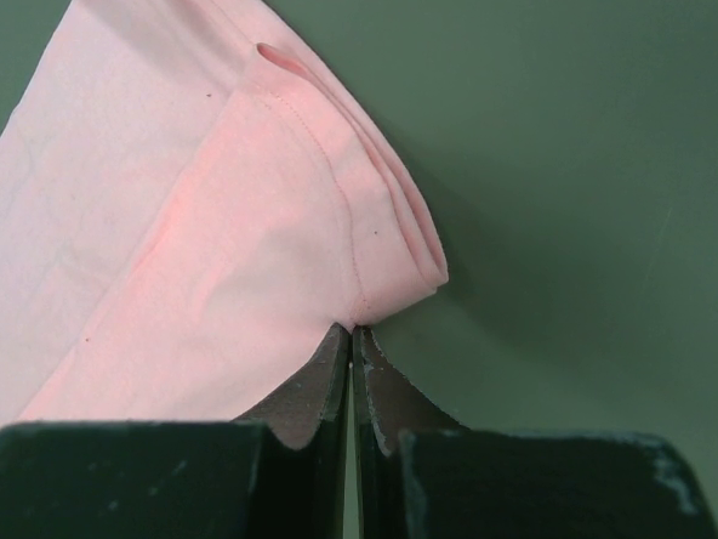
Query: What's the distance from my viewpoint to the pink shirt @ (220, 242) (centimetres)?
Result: ~22.7cm
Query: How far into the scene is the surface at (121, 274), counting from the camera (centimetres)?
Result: ~26.5cm
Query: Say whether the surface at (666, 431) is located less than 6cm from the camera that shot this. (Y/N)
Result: N
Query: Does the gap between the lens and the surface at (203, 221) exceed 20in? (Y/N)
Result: N
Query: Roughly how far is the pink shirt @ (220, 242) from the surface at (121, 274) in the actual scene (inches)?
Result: ~3.1in
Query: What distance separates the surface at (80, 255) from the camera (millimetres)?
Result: ~289mm
